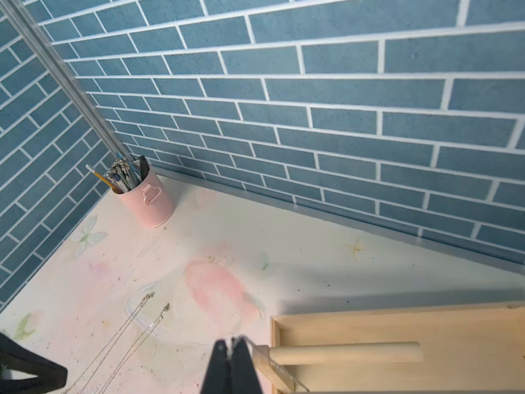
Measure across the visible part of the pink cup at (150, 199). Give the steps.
Actual size: about 8.4 cm
Endpoints: (133, 213), (165, 188)
Size in pixels = sqrt((165 - 133)^2 + (213 - 188)^2) = 41 px
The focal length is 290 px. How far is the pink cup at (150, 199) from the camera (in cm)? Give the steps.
Depth = focal length * actual size / size in pixels = 290 * 8.4 / 41 = 59.4 cm
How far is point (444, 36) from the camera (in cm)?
26.9
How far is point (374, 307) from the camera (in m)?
0.412
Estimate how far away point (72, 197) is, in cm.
80.9
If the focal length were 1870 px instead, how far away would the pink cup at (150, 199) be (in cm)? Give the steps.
Depth = focal length * actual size / size in pixels = 1870 * 8.4 / 41 = 383.1 cm
